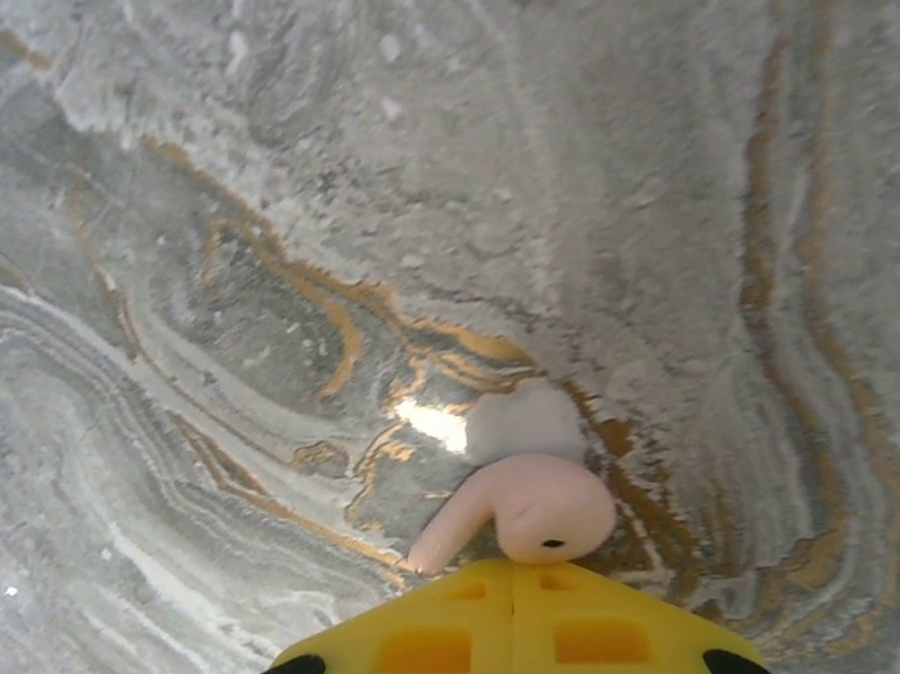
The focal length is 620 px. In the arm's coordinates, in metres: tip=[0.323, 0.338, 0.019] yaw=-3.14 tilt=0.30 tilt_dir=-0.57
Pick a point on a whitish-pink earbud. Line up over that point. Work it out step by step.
Whitish-pink earbud: pixel (550, 505)
Where the gripper would land: (515, 576)
Offset right in the image ~ 0.007 m
Offset up in the image ~ 0.017 m
Image right, in the arm's axes = (cos(yaw), sin(yaw)) = (cos(-3.14), sin(-3.14)) = (-1.000, -0.002)
Image up, in the arm's axes = (-sin(yaw), cos(yaw)) = (0.002, -1.000)
Move = offset right * image right + offset up * image up = 0.007 * (-1.000, -0.002) + 0.017 * (0.002, -1.000) = (-0.007, -0.017) m
New position = tip + move = (0.323, 0.338) + (-0.007, -0.017) = (0.316, 0.321) m
Length of the move = sqrt((-0.007)**2 + (-0.017)**2) = 0.018 m
Lined up before moving (within 0.02 m)? 0.018 < 0.02, so yes
